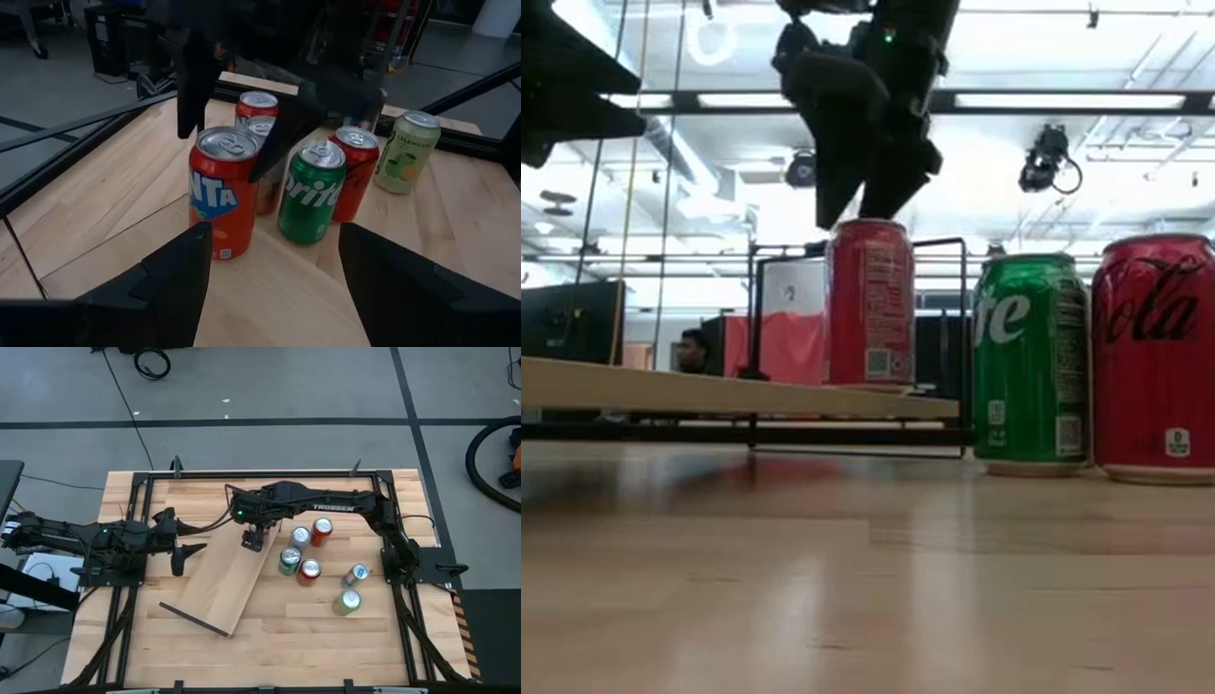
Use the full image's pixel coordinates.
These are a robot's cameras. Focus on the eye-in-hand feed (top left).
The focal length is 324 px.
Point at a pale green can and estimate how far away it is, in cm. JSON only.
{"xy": [405, 151], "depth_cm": 48.0}
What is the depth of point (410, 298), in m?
0.068
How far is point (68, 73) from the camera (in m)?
3.069
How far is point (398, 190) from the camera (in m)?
0.522
